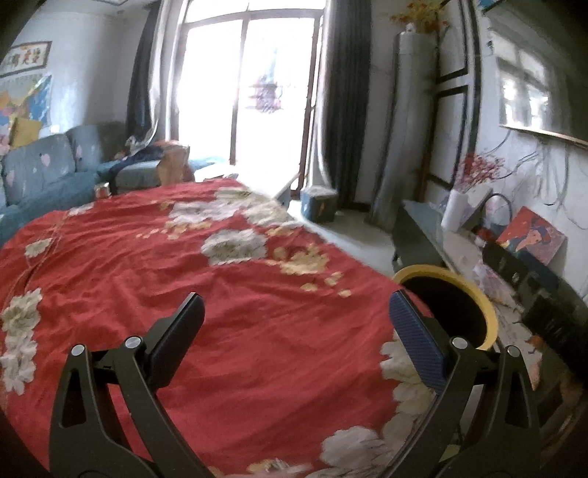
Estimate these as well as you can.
As for pixel (210, 393) and pixel (411, 147), the farther away is pixel (411, 147).
The camera is separated from pixel (273, 402) by 5.9 inches.
The camera is separated from pixel (390, 366) by 7.2 inches.
The depth at pixel (388, 396) is 6.1 inches.
